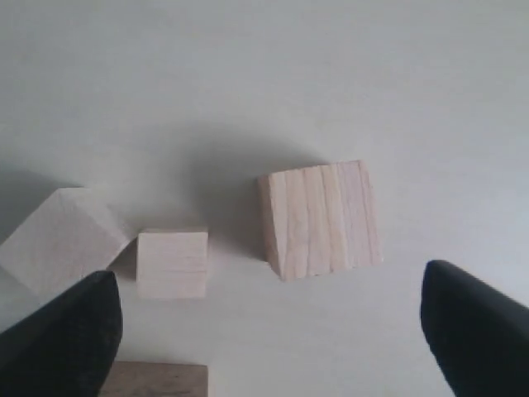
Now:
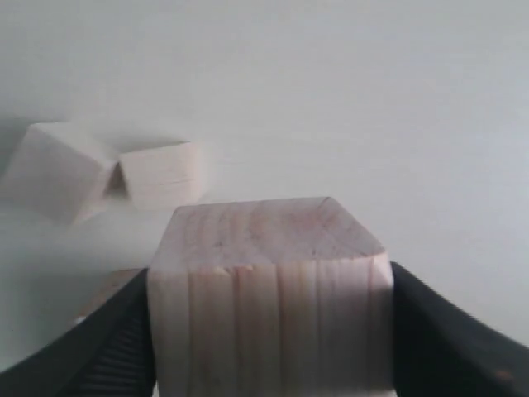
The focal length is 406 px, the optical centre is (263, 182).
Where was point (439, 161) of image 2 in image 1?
hidden
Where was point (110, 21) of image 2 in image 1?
[150, 100]
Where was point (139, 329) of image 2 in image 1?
on the gripper
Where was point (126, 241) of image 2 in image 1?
hidden
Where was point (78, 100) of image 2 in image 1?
[98, 168]
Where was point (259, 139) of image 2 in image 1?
hidden
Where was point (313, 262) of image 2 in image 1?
out of view
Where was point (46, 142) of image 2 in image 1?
[66, 211]
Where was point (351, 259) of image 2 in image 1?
out of view
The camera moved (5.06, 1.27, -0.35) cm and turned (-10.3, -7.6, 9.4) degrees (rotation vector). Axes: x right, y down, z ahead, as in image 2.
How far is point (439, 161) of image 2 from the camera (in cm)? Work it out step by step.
In image 1: hidden, so can't triangulate
Depth: about 29.6 cm
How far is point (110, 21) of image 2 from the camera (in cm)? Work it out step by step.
In image 1: (150, 100)
Lens distortion: small
Corrected for the turn = (150, 100) rotated by (10.3, 7.6, -9.4) degrees = (184, 40)
Parallax in x = 184 - 110 = 74 px
Pixels from centre = 184 - 263 = -79 px
Depth = (focal length * move right - pixels from centre * move ahead) / parallax = (406 * 5.06 - (-79) * (-0.35)) / 74 = (2054.36 - 27.65) / 74 = 2026.71 / 74 = 27.4 cm
